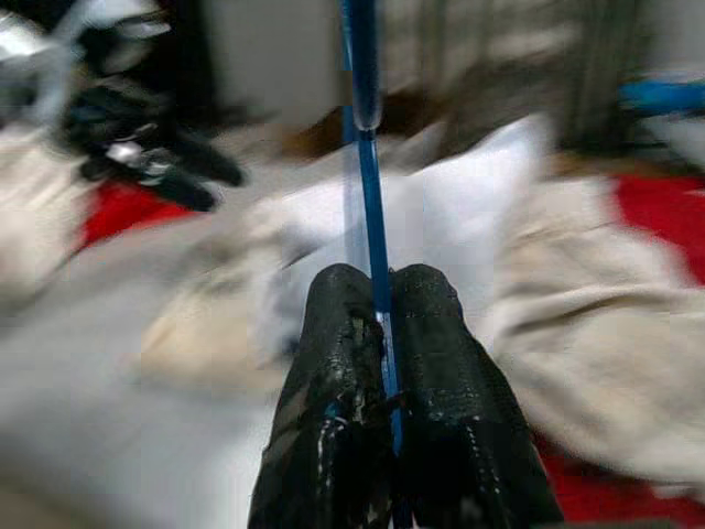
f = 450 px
Point (399, 446) or point (100, 153): which one is farther away from the camera?
A) point (100, 153)
B) point (399, 446)
A) point (100, 153)
Point (97, 374) or point (433, 345): which one is farther away from the camera?
A) point (97, 374)
B) point (433, 345)
A) point (97, 374)
Point (50, 236) or point (506, 396): which one is farther away from the camera?
A) point (50, 236)
B) point (506, 396)
A) point (50, 236)
How far are point (100, 153) and point (324, 370) from each other?
A) 53.6 centimeters
B) 28.5 centimeters
B) 28.5 centimeters
Say the depth of point (324, 370).
A) 1.1 centimeters
B) 6.2 centimeters
C) 2.0 centimeters
D) 3.5 centimeters
B) 6.2 centimeters
